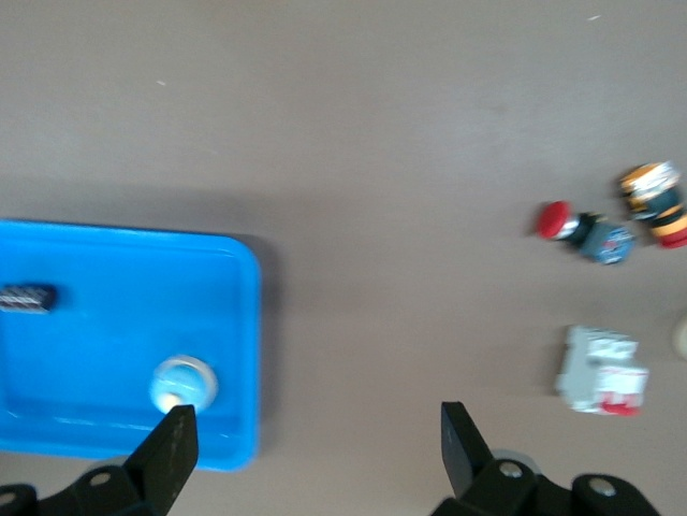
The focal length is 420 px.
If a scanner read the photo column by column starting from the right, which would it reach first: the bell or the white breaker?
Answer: the white breaker
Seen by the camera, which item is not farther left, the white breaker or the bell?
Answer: the white breaker
